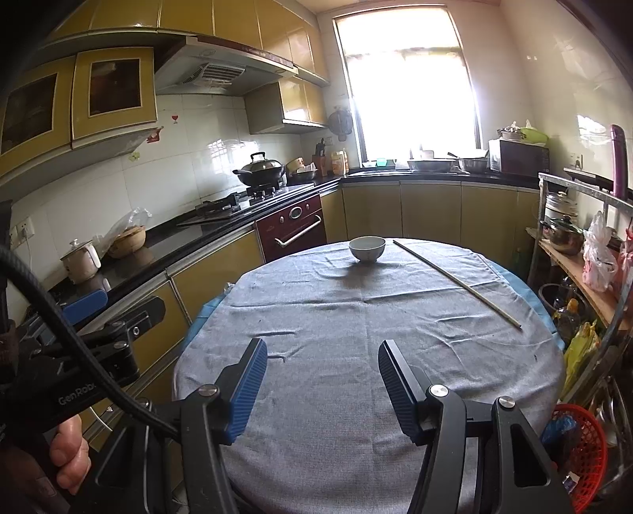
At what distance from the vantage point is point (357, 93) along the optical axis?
1749 mm

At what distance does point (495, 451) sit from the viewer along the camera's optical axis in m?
0.048

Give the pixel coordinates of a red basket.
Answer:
(582, 447)

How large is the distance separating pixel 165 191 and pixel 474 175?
73.76 inches

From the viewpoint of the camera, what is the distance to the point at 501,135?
1.164m

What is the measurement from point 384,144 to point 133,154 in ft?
6.502

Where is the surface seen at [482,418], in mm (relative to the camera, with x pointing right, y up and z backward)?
(60, -52, -65)

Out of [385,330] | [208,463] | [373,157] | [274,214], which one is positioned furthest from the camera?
[373,157]

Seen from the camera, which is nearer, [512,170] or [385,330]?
[385,330]

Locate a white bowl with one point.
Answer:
(367, 248)

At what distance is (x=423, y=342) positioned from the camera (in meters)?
0.402

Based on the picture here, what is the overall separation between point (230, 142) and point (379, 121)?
133.2 cm

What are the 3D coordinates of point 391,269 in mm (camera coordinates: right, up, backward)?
(200, 26, -665)

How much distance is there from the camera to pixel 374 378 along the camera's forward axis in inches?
13.93

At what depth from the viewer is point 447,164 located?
1.394m

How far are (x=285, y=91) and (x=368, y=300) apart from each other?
5.301 ft

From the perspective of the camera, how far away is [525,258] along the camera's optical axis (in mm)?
1194

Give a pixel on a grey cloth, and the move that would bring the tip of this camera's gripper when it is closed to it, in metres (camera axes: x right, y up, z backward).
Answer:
[356,336], offset (0.068, -0.073, -0.321)

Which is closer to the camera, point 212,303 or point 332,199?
point 212,303

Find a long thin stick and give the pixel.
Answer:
(455, 280)

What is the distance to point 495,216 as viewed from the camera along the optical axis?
125.8 cm
